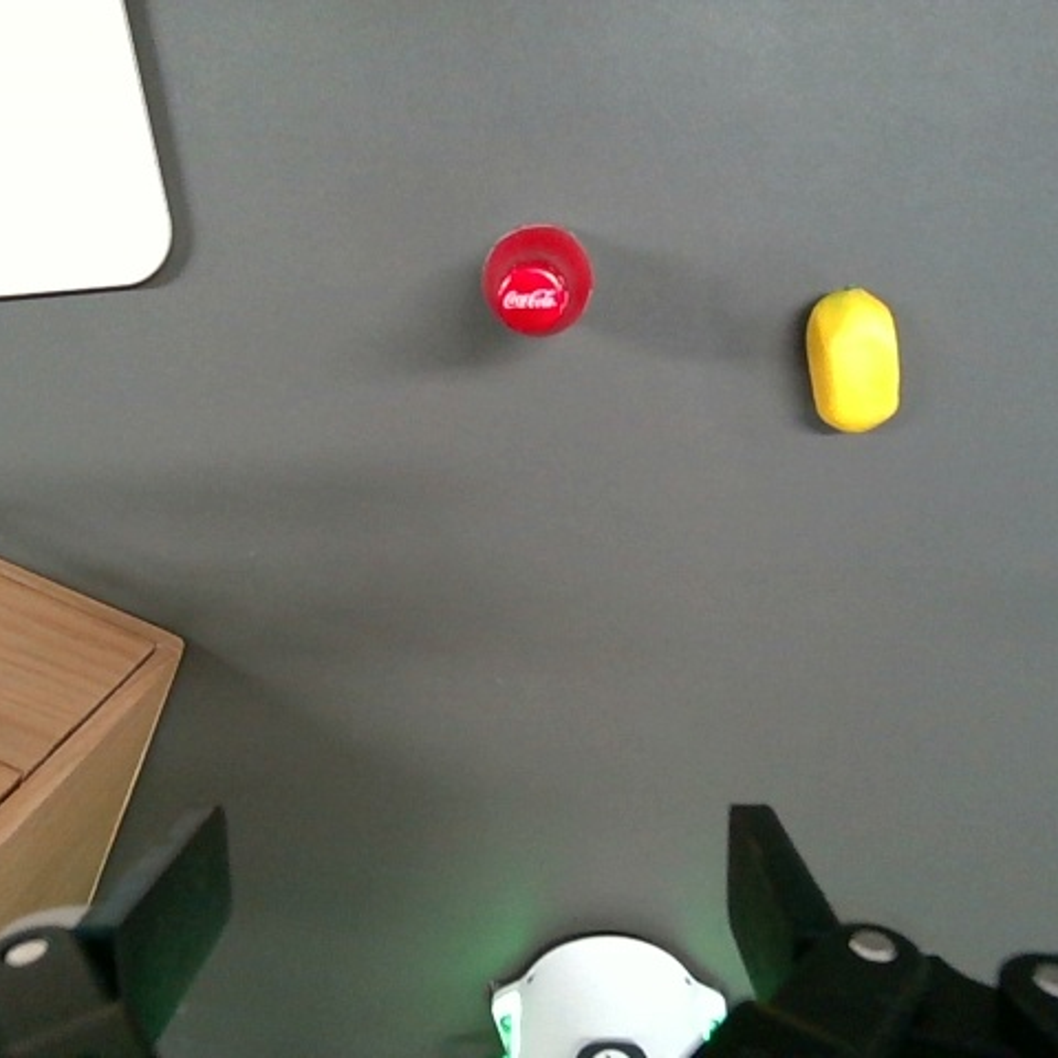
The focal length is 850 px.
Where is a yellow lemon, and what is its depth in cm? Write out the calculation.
Position in the image: (851, 336)
Opposite edges: (853, 289), (853, 430)
Apparent span = 430 - 289 = 141 px
Physical span ≈ 7.8 cm
Distance = focal length · physical span / apparent span = 850 · 7.8 / 141 = 47.0 cm
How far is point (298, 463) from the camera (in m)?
0.54
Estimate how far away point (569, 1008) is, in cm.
63.1
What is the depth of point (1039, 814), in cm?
61.6
